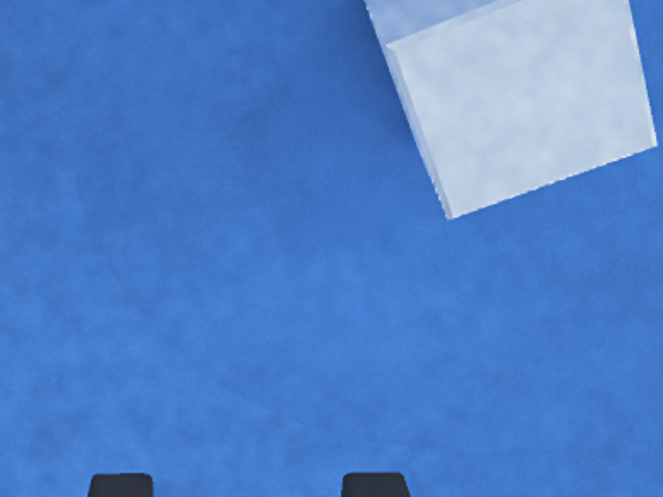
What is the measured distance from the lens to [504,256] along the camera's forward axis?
0.155 meters

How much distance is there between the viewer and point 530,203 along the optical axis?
149mm

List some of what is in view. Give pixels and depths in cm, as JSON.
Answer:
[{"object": "block", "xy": [514, 59], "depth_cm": 11.2}, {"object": "plate", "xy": [228, 211], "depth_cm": 14.3}]

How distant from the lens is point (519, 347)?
0.167 metres

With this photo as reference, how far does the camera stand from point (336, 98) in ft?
0.439

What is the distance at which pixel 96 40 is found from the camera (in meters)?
0.123
